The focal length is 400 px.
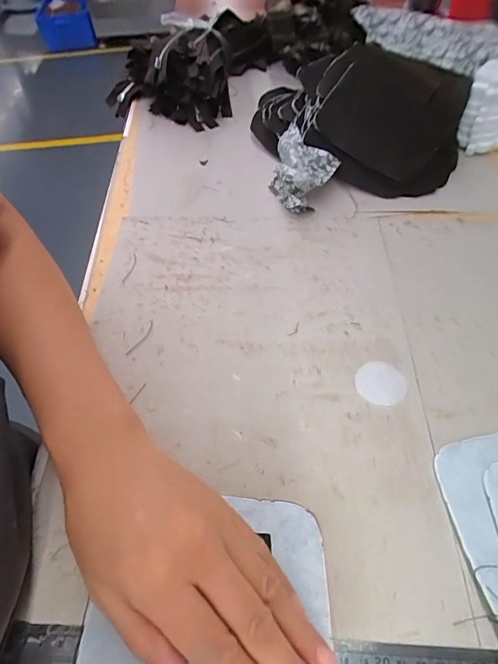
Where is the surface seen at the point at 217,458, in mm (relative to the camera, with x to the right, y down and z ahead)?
(-22, 89, 281)

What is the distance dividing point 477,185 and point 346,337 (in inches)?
10.62

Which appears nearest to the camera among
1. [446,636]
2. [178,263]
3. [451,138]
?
[446,636]

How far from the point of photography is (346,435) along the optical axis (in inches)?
11.35

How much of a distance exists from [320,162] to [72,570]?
0.43m

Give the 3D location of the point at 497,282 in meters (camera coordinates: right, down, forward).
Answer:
(0.226, -0.045, 0.364)

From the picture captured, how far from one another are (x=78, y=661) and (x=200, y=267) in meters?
0.30

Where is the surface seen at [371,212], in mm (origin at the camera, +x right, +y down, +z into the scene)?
(133, -130, 434)

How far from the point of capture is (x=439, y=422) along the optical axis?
0.956ft

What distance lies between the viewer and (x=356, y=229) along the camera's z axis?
1.383 feet

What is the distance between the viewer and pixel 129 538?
18.6 cm

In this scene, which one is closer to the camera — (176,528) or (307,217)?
(176,528)

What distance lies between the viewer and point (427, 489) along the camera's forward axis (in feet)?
0.86

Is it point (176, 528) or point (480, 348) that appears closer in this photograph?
point (176, 528)

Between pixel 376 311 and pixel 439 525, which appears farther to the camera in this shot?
pixel 376 311

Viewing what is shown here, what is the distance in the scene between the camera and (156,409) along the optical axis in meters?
0.30

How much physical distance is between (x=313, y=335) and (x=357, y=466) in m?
0.11

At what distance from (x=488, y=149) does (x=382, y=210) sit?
6.82 inches

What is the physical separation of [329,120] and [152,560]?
460 millimetres

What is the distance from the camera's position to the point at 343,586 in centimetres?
23.4

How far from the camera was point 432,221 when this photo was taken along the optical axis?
1.370 feet

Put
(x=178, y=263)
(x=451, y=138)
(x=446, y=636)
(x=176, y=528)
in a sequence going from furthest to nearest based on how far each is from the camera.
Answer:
(x=451, y=138) → (x=178, y=263) → (x=446, y=636) → (x=176, y=528)

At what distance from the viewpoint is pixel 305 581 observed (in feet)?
0.77
